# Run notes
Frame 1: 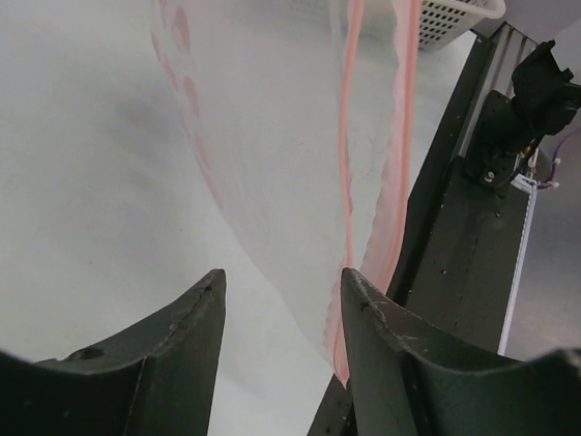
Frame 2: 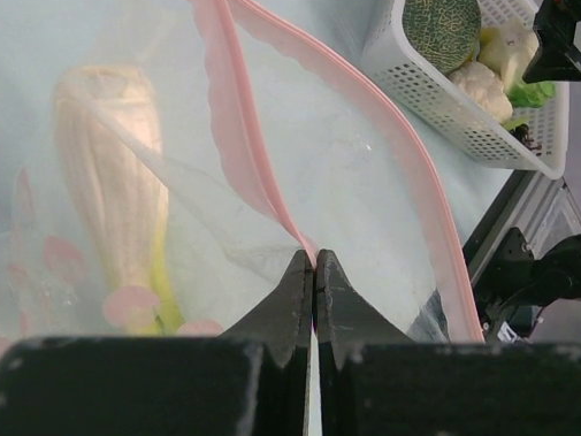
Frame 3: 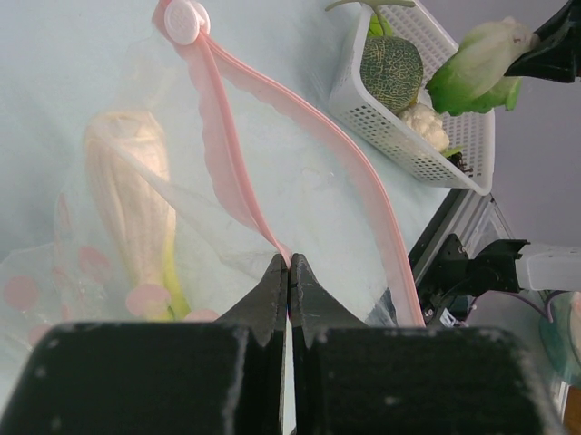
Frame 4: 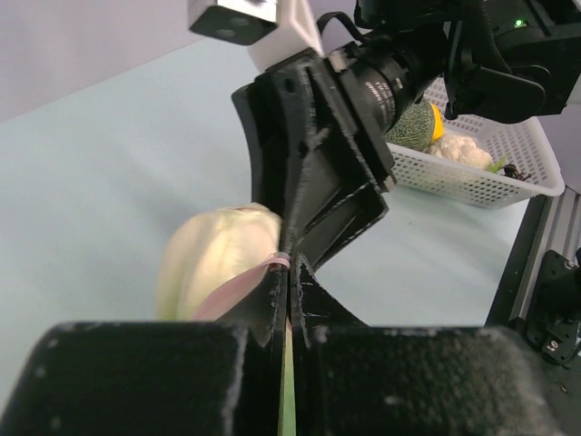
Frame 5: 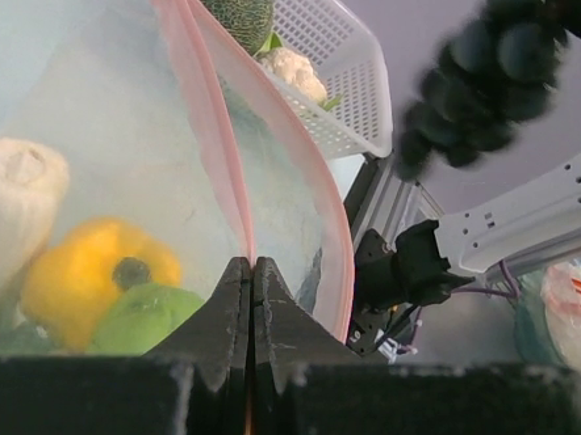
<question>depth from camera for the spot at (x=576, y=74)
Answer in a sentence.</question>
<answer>The spot at (x=576, y=74) appears at a camera distance of 725 millimeters.</answer>
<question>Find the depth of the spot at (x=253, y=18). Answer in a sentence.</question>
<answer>The range from the camera to the spot at (x=253, y=18) is 556 millimeters.</answer>
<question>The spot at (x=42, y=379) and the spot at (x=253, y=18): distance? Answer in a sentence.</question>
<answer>As the crow flies, the spot at (x=42, y=379) to the spot at (x=253, y=18) is 571 millimeters.</answer>
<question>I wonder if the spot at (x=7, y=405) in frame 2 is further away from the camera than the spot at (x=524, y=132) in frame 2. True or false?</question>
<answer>False.</answer>
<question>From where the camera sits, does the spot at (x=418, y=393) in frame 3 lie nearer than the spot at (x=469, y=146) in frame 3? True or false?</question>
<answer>True.</answer>
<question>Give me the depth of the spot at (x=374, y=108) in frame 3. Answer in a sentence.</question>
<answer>The distance from the camera to the spot at (x=374, y=108) in frame 3 is 483 millimeters.</answer>
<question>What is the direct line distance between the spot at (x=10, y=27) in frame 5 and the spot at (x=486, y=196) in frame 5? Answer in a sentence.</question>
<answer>The vector from the spot at (x=10, y=27) in frame 5 to the spot at (x=486, y=196) in frame 5 has a length of 739 millimeters.</answer>
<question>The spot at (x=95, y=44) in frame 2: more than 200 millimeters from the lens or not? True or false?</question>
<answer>True.</answer>
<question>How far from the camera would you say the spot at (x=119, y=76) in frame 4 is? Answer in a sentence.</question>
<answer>The distance between the lens and the spot at (x=119, y=76) in frame 4 is 592 millimeters.</answer>
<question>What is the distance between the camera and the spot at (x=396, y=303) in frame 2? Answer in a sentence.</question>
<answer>Looking through the camera, the spot at (x=396, y=303) in frame 2 is about 532 millimeters away.</answer>
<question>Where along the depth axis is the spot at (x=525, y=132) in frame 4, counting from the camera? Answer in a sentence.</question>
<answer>The estimated depth of the spot at (x=525, y=132) in frame 4 from the camera is 635 millimeters.</answer>
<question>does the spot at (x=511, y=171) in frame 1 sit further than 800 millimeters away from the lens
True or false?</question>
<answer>False.</answer>
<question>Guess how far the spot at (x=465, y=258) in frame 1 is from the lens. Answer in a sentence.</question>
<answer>The spot at (x=465, y=258) in frame 1 lies at roughly 480 millimeters from the camera.</answer>
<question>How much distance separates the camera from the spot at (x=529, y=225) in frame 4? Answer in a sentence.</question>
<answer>The spot at (x=529, y=225) in frame 4 appears at a camera distance of 641 millimeters.</answer>
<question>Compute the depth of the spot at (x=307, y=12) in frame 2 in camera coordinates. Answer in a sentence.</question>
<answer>The spot at (x=307, y=12) in frame 2 appears at a camera distance of 521 millimeters.</answer>
